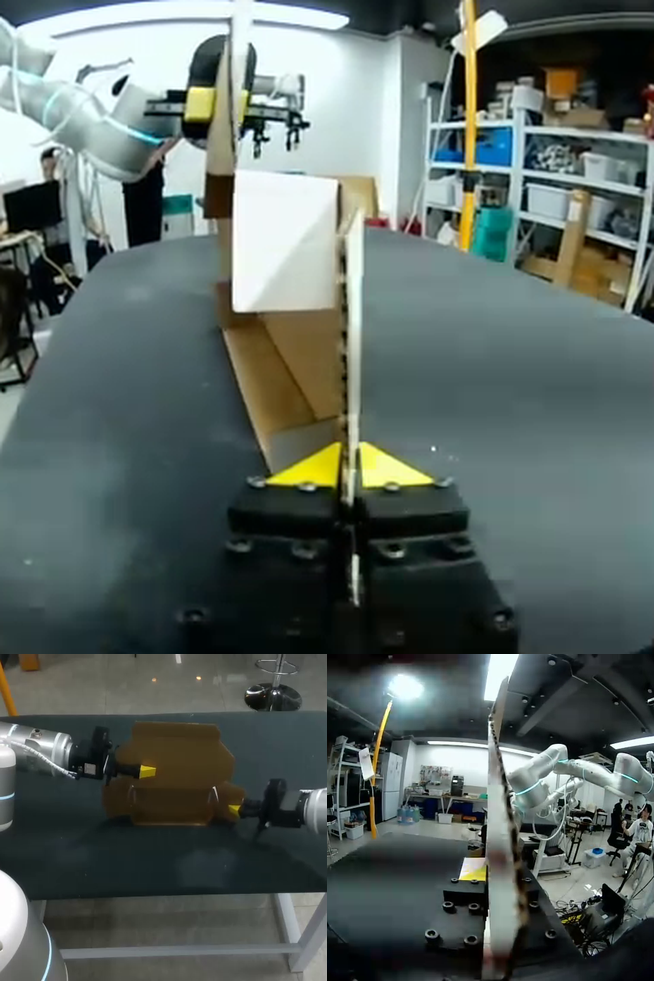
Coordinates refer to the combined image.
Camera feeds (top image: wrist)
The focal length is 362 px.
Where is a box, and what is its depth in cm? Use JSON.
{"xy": [284, 251], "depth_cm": 11.5}
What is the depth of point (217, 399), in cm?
22.6
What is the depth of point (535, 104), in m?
2.266
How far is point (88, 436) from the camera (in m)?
0.172
